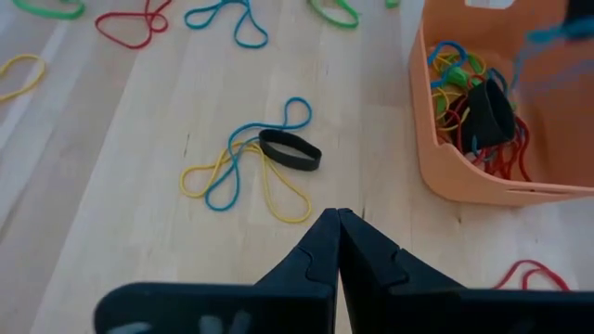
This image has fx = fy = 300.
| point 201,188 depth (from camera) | 260 millimetres |
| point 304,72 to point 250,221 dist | 166 millimetres |
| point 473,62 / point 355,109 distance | 147 millimetres |
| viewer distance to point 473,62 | 325 millimetres |
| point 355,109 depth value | 303 millimetres |
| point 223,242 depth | 243 millimetres |
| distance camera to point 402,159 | 285 millimetres |
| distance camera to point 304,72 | 316 millimetres |
